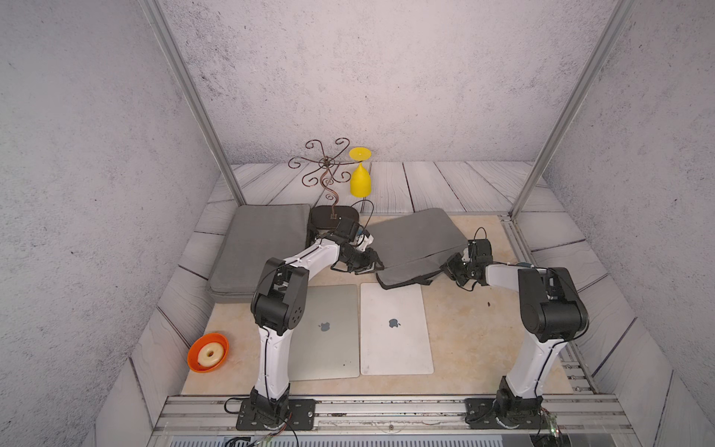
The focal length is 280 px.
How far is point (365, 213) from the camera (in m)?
1.278
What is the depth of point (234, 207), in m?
1.171
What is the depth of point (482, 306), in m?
0.949
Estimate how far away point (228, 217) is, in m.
1.119
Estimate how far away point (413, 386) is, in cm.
79.5
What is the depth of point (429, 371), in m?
0.810
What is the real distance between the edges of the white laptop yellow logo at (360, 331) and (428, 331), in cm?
21.5
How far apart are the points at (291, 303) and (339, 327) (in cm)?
38.6
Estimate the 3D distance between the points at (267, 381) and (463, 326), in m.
0.605
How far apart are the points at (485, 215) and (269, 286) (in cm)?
100.7
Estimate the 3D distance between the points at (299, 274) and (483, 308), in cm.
67.5
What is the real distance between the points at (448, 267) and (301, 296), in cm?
54.3
